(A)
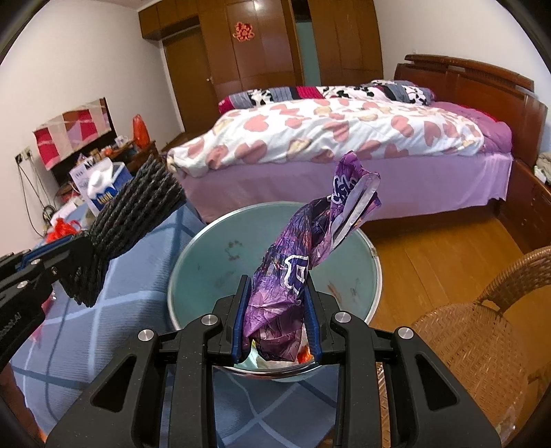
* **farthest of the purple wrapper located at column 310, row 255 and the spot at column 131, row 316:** The spot at column 131, row 316
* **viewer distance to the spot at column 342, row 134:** 0.66 metres
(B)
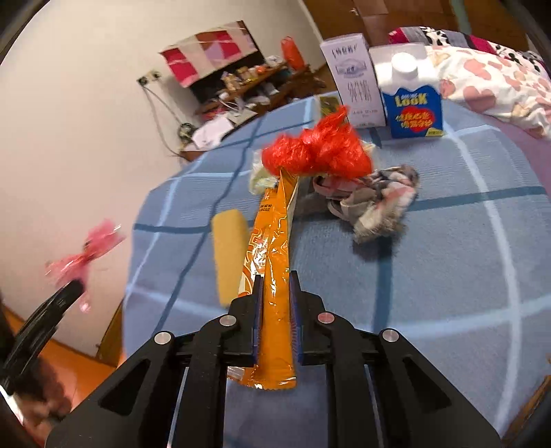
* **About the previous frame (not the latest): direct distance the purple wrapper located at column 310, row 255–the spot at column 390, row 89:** 1.84 metres
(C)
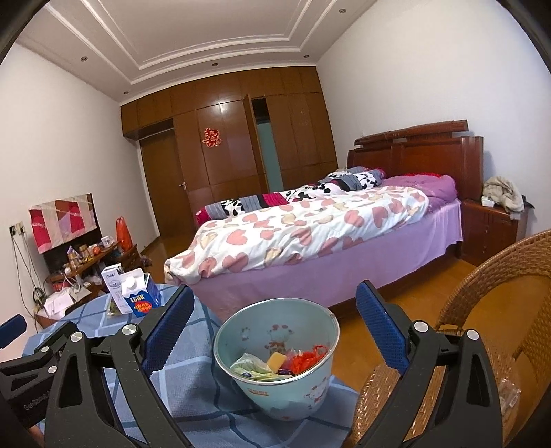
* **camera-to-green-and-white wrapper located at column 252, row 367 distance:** 0.33 metres
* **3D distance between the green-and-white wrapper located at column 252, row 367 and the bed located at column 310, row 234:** 0.68 metres
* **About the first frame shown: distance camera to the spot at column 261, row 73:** 2.54 metres
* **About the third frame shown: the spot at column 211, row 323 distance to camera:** 0.38 metres
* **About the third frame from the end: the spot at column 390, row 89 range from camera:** 1.25 metres
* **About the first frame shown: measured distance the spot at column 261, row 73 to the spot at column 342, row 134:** 2.72 metres
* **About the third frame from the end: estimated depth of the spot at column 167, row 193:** 0.13 metres
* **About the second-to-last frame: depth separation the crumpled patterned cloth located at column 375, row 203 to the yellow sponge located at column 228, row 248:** 0.05 metres
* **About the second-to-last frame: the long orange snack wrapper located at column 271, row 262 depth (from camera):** 0.12 metres
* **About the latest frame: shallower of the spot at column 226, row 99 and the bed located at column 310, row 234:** The bed located at column 310, row 234
